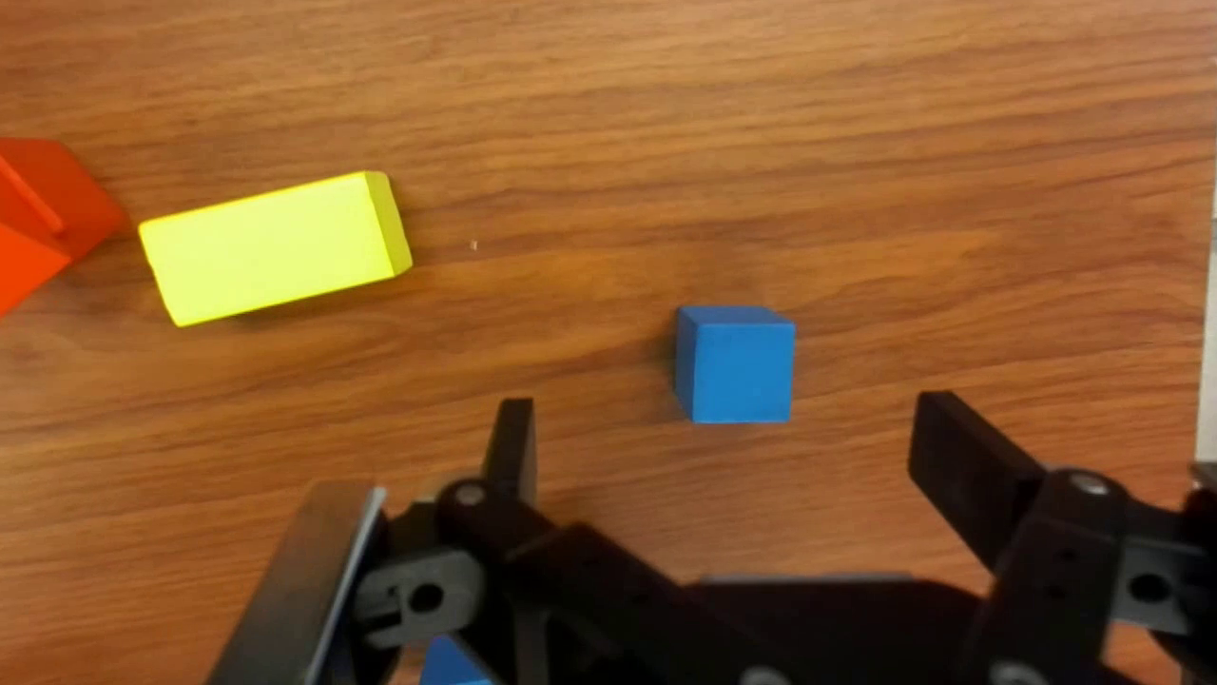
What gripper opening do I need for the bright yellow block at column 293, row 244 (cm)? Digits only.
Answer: 2.8
